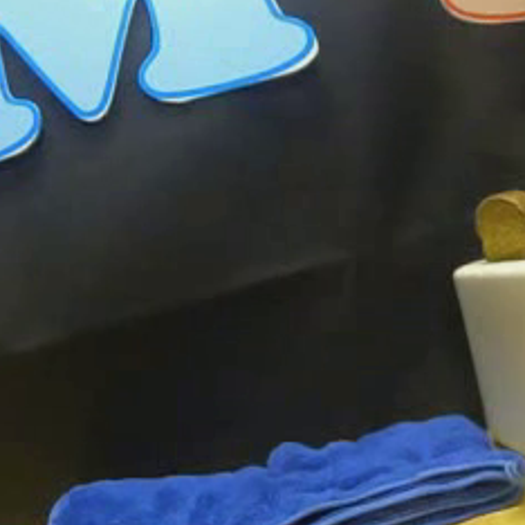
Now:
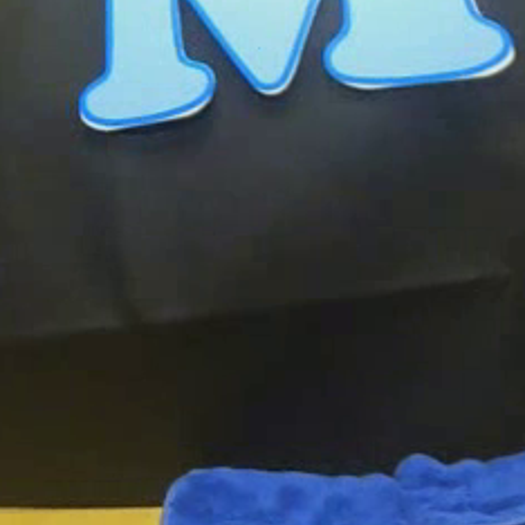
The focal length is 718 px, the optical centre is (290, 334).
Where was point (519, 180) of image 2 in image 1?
[341, 167]
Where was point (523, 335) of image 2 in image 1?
[370, 315]
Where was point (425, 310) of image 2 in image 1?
[269, 305]
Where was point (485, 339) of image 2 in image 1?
[333, 325]
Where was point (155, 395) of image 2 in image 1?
[32, 421]
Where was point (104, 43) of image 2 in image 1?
out of view
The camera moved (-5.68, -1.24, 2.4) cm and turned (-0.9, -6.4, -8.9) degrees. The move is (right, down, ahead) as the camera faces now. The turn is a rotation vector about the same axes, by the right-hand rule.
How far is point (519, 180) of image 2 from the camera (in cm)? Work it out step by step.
Same point in image 1: (341, 167)
Lens distortion: too large to triangulate
Depth by eye ≈ 58.4 cm
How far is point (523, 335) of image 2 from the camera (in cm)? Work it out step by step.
Same point in image 1: (370, 315)
Lens distortion: too large to triangulate
Depth by eye ≈ 59.5 cm
